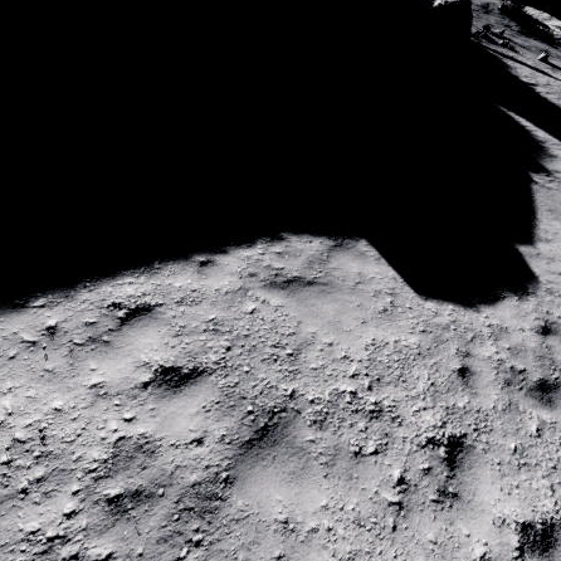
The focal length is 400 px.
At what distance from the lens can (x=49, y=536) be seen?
3477mm

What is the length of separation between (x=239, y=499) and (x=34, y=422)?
199 cm

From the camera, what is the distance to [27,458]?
383 cm

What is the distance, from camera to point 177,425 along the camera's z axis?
430 cm

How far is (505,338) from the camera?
260 inches

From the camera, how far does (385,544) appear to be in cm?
389

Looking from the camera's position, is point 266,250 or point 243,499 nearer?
point 243,499

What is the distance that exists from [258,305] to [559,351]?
5.30 m

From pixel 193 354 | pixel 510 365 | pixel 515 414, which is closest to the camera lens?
pixel 193 354

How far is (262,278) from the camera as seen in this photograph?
6.29 metres

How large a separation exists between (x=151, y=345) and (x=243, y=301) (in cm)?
139

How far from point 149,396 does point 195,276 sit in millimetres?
1978

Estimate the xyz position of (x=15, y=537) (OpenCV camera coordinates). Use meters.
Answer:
(-1.94, 1.88, 3.43)

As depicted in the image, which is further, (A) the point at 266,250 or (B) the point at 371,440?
(A) the point at 266,250

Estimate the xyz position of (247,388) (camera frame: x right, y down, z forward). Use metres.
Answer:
(-0.35, 1.19, 4.78)

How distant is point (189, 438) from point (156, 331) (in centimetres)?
140

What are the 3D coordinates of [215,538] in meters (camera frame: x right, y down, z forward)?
(-0.51, 2.12, 3.67)

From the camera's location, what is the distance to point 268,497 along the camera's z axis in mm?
3983

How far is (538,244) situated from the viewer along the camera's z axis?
389 inches

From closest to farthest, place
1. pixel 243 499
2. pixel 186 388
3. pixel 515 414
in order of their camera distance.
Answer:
pixel 243 499
pixel 186 388
pixel 515 414

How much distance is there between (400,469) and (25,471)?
3.48 m

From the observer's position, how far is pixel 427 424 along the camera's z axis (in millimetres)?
4949

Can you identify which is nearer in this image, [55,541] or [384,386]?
[55,541]
